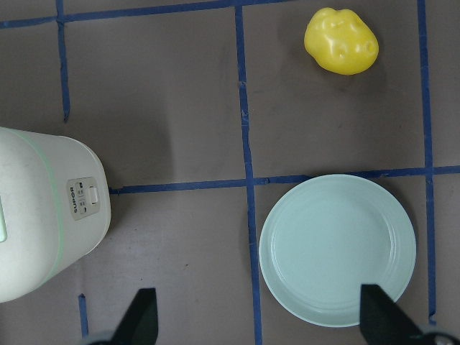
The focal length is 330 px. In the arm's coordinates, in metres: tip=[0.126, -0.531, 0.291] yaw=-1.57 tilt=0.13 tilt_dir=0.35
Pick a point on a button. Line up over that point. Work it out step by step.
Button: at (93, 195)
Spot straight below the gripper: (251, 216)
Offset right in the picture ≈ -0.184 m
Offset up in the picture ≈ 0.037 m
Picture right, in the arm's axes = (cos(yaw), sin(yaw)) = (cos(-1.57), sin(-1.57)) = (0.001, -1.000)
Picture up, in the arm's axes = (-sin(yaw), cos(yaw)) = (1.000, 0.001)
Move = offset right * picture right + offset up * picture up = -0.184 * (0.001, -1.000) + 0.037 * (1.000, 0.001) = (0.037, 0.184) m
New position = tip + move = (0.126, -0.531) + (0.037, 0.184) = (0.163, -0.347) m
Length of the move = sqrt(0.037^2 + 0.184^2) = 0.188 m
Lined up to begin with (within 0.02 m)? 0.188 >= 0.02, so no
